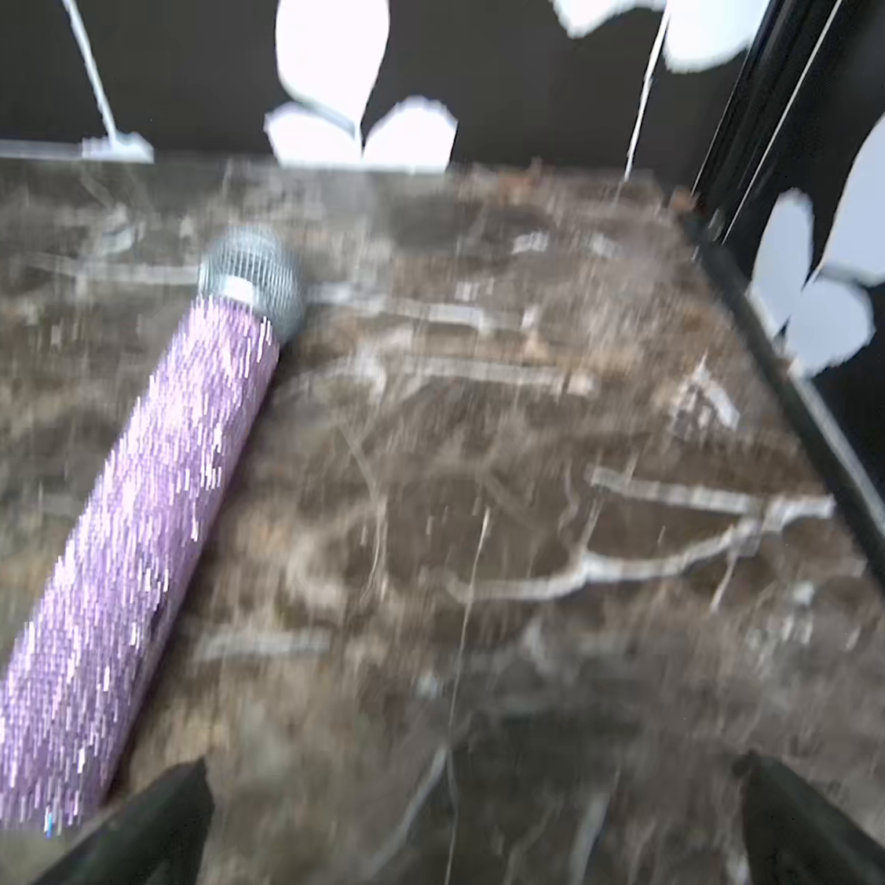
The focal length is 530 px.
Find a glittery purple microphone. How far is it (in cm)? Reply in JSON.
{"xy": [35, 763], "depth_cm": 13.9}
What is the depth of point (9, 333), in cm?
27.3
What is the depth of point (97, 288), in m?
0.298
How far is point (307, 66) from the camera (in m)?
0.368
